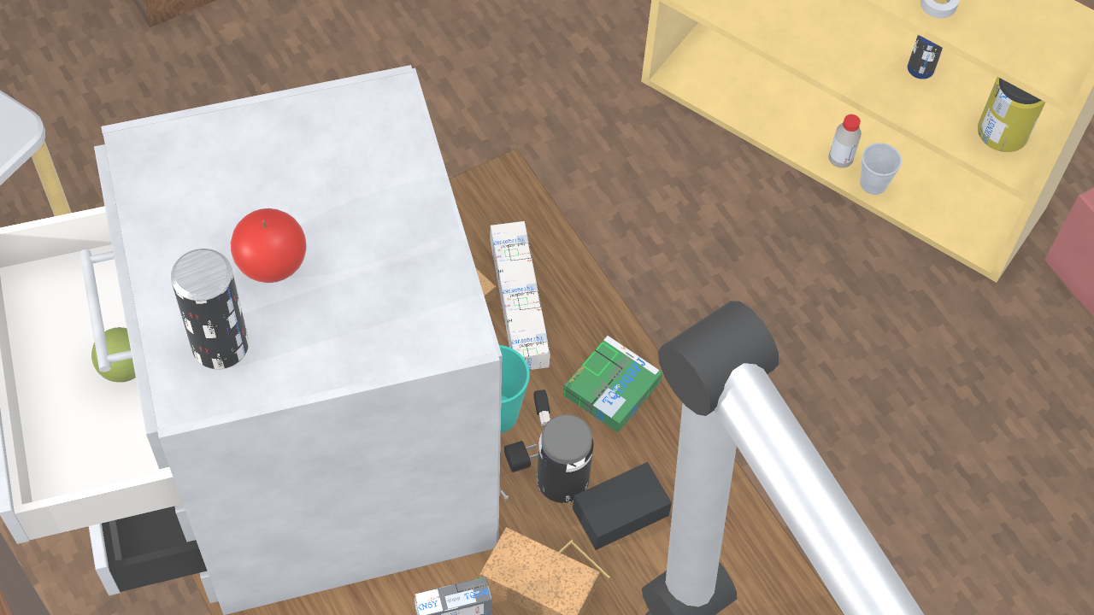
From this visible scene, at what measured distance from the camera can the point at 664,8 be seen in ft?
10.484

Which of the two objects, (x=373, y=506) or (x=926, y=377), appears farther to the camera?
(x=926, y=377)

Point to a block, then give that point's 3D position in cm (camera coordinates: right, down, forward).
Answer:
[621, 506], at (8.7, 23.0, 201.5)

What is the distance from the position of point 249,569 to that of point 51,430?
0.871 ft

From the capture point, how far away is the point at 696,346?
140.6 centimetres

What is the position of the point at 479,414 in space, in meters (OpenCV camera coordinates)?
(-0.067, 0.106, 1.716)

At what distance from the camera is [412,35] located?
11.179ft

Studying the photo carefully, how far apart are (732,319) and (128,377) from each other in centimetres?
68.2

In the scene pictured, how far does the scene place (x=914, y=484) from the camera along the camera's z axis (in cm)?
295.0

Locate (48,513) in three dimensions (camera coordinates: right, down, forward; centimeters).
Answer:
(-48.2, 19.9, 167.9)

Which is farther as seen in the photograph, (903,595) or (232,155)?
(232,155)

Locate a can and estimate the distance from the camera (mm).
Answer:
[210, 307], 1518 mm

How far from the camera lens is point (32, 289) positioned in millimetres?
1857

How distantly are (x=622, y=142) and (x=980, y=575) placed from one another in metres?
1.038

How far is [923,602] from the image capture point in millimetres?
2843

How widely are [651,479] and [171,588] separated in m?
1.100

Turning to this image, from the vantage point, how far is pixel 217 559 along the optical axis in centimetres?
184.0

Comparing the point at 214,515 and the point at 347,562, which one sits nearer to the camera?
the point at 214,515

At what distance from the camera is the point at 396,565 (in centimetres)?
198.7
